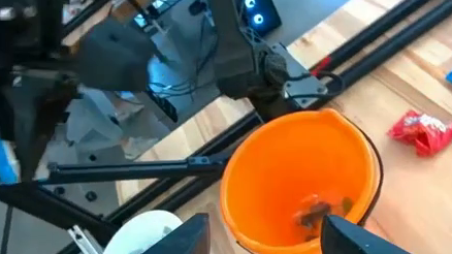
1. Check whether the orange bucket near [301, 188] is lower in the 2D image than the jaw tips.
No.
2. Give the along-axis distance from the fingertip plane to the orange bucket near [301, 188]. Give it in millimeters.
That'd be 316 mm.
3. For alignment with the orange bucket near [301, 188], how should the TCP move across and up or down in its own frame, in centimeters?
The sideways and vertical offset from the gripper's axis to the orange bucket near [301, 188] is 6.7 cm to the right and 11.8 cm down.
